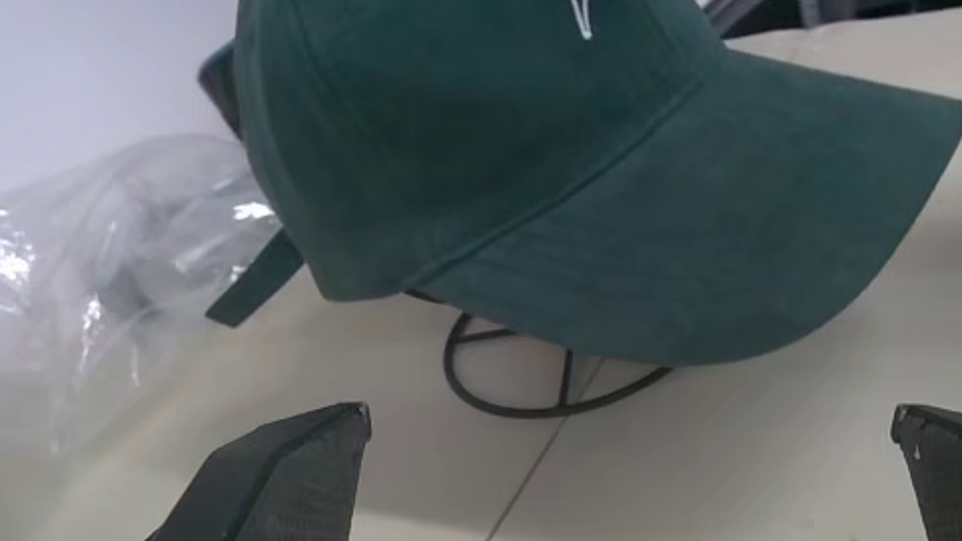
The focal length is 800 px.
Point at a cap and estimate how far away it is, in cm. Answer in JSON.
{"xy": [499, 114], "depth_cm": 24.6}
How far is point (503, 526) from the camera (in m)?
0.28
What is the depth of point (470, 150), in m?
0.25
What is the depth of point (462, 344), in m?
0.38
